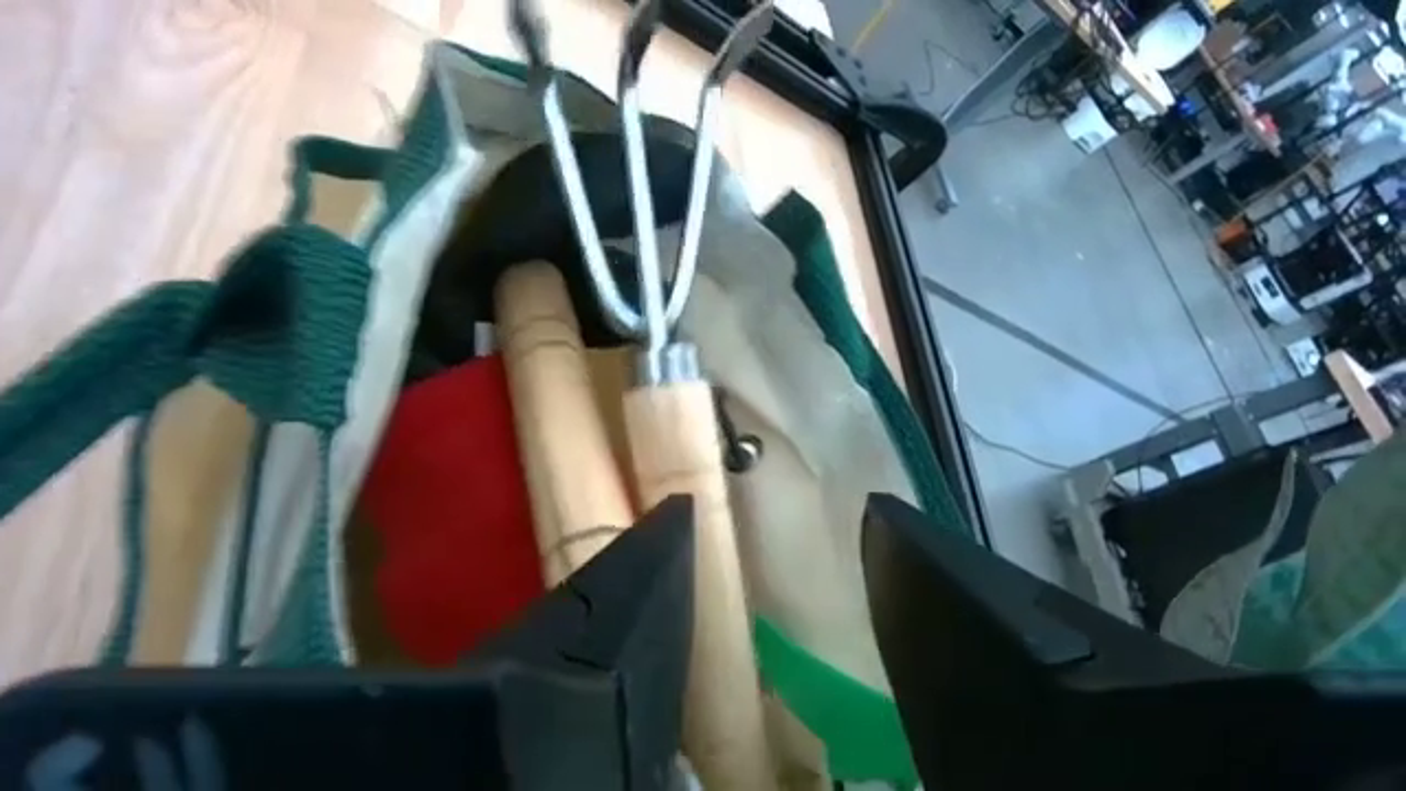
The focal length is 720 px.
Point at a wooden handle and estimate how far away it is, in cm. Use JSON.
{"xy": [578, 495], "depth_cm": 12.2}
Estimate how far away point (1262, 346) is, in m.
4.46
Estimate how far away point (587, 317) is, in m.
0.14
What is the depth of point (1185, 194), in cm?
495.7
